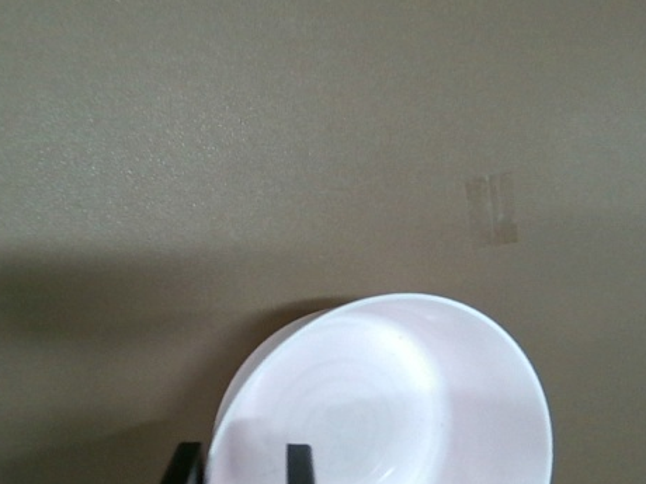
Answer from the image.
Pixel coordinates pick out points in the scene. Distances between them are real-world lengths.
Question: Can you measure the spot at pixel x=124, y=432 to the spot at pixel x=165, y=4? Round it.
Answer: My estimate is 14cm.

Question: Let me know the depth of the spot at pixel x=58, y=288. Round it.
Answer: Approximately 17cm.

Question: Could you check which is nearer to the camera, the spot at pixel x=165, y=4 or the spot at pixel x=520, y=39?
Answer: The spot at pixel x=165, y=4 is nearer.

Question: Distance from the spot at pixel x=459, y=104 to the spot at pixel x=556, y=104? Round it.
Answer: Close to 5cm.

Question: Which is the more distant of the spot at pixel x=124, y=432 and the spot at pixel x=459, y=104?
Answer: The spot at pixel x=459, y=104, it's more distant.

